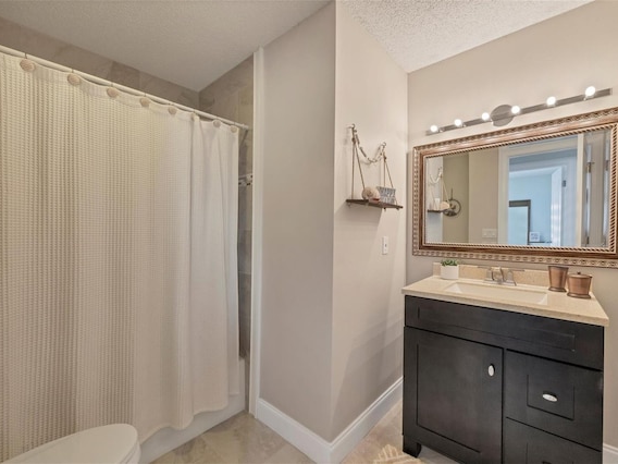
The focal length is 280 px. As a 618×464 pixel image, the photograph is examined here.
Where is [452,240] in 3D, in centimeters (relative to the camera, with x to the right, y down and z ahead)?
(101, 6, 197)

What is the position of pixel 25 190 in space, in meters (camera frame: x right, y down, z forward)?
(-1.25, -0.18, 1.29)

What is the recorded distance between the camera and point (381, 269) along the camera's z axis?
1.90 meters

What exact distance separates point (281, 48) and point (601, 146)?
75.2 inches

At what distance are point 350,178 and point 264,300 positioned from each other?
38.3 inches

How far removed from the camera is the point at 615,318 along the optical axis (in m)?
1.43

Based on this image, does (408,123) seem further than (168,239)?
Yes

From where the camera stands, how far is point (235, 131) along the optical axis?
199cm

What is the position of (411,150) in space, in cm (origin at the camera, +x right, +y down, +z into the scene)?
(79, -62, 215)

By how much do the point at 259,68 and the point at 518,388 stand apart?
2.33m

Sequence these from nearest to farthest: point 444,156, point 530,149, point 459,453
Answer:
point 459,453 < point 530,149 < point 444,156

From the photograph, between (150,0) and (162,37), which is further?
(162,37)

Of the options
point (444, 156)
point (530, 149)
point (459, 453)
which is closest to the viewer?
point (459, 453)

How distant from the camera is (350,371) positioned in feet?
5.37

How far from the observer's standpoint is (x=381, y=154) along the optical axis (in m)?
1.85

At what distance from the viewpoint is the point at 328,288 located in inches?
60.0

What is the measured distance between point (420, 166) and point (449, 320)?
1.17 m

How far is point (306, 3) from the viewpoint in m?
1.55

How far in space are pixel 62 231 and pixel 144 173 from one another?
1.53 ft

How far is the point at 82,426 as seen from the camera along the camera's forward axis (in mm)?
1407

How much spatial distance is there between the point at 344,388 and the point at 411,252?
3.59ft

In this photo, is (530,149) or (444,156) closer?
(530,149)

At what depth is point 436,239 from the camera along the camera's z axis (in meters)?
2.04
